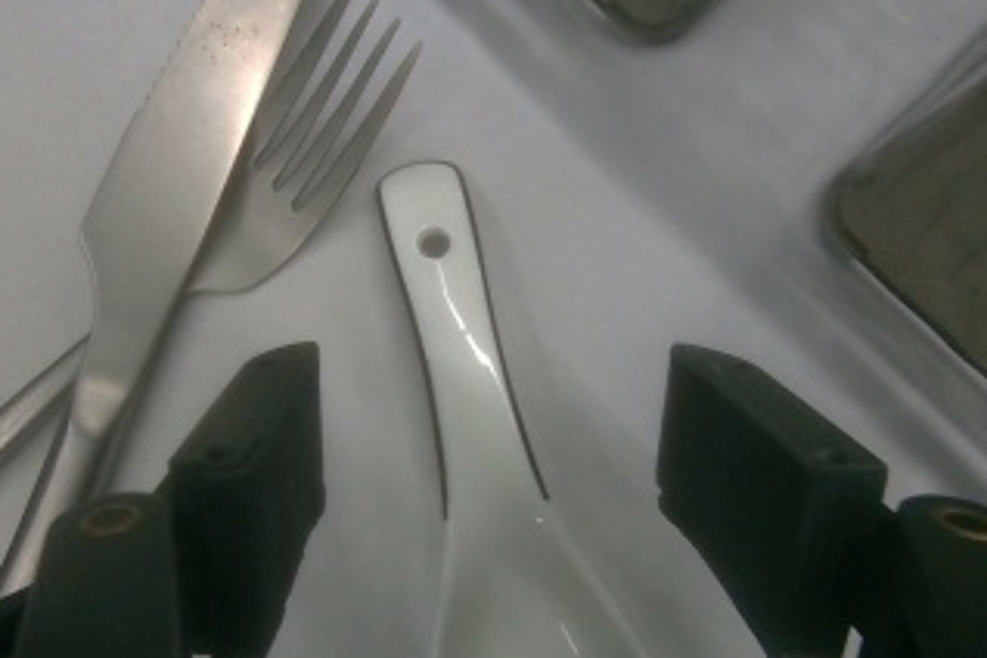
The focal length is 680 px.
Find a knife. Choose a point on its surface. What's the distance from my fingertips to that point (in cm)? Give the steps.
Where the fingertips would meet: at (483, 384), depth ≈ 11.2 cm
Knife: at (169, 172), depth ≈ 12.8 cm
Forward = object depth - fingertip depth = 12.8 - 11.2 = 1.6 cm
Right of the fingertips ≈ -5.8 cm
Down from the fingertips ≈ -3.9 cm
Total distance = √(forward² + right² + down²) = √(1.6² + (-5.8)² + (-3.9)²) = 7.2 cm
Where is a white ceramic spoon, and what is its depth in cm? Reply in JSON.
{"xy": [538, 656], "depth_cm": 11.6}
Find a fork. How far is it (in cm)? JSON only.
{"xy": [296, 169], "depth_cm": 13.4}
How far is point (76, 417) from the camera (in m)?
0.13
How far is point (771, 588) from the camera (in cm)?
7.5
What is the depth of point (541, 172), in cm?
13.7
